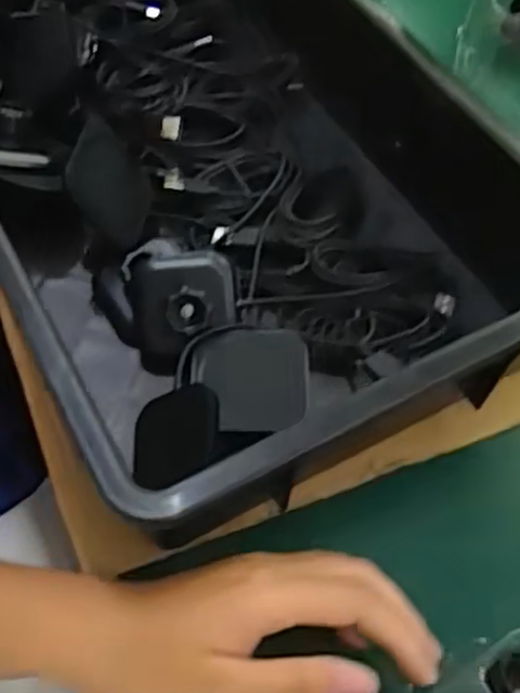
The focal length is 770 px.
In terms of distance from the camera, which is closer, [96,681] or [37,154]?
[96,681]

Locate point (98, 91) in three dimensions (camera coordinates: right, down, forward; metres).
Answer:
(-0.105, -0.164, 0.499)

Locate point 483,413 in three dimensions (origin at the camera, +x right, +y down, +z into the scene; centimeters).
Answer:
(11.9, 3.6, 42.1)

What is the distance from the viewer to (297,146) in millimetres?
518

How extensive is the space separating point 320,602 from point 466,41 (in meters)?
0.48

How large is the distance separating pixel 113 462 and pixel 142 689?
9.0 centimetres

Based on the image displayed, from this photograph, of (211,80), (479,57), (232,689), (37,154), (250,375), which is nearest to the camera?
(232,689)

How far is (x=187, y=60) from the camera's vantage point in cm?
52.7

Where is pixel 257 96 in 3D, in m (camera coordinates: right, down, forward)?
(-0.003, -0.169, 0.532)

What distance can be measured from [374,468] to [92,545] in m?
0.15

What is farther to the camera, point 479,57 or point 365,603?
point 479,57

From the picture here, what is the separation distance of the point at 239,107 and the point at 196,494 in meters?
0.31

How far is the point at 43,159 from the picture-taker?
468 millimetres

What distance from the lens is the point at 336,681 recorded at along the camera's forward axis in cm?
29.2

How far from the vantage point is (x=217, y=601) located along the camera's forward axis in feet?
0.98

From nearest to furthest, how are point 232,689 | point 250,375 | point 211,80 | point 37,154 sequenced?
point 232,689
point 250,375
point 37,154
point 211,80

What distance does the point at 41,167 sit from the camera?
46.6 cm

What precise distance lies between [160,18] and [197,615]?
16.62 inches

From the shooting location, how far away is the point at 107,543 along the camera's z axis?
0.39 metres

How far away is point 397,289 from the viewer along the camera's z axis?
44.6cm

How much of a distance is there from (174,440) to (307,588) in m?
0.12

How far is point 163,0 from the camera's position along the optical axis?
1.805 ft

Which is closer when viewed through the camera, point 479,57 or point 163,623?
point 163,623
